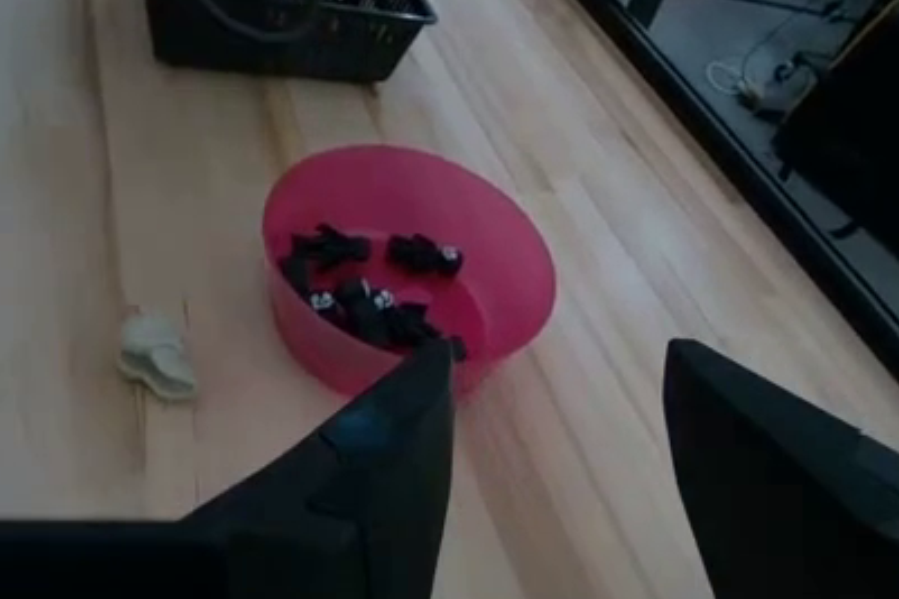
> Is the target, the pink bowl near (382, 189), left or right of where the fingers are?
Left
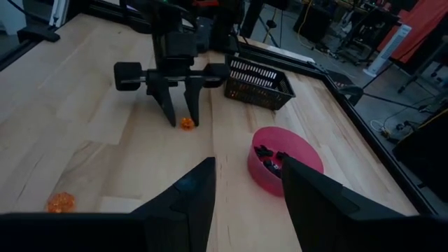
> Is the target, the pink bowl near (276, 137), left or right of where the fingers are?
Right
